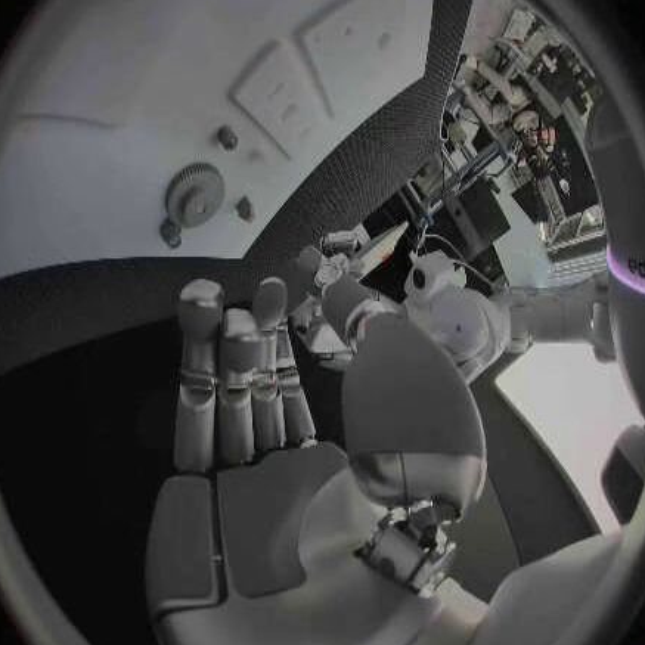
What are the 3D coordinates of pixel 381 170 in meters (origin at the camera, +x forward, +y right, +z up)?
(0.397, 0.136, 0.280)

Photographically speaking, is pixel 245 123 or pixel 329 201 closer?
pixel 245 123

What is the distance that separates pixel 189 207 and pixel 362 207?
48.6cm

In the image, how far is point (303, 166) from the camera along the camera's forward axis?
24.1 cm

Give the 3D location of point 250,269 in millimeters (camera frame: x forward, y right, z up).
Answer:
(397, -152, 90)

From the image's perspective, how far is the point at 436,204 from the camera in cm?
105.2

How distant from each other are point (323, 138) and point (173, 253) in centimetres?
22.0

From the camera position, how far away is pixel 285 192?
0.268 meters

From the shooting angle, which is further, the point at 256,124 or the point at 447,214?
the point at 447,214

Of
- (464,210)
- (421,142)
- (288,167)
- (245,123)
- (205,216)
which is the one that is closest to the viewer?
(245,123)

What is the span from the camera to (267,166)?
0.659ft

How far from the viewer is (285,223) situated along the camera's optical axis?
34.5 centimetres

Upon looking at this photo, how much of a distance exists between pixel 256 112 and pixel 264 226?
17.9 centimetres

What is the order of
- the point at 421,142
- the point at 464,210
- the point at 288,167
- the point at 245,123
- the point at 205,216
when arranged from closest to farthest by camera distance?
1. the point at 245,123
2. the point at 205,216
3. the point at 288,167
4. the point at 421,142
5. the point at 464,210

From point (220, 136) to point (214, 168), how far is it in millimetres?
29

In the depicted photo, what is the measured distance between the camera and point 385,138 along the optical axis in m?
0.292

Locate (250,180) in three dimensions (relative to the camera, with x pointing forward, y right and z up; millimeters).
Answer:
(201, -83, 133)

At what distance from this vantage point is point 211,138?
12.6 centimetres

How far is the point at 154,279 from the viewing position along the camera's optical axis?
0.201 metres

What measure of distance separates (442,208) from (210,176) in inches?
51.82

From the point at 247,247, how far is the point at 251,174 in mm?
133

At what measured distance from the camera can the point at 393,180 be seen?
489mm

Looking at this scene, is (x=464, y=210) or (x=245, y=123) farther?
(x=464, y=210)
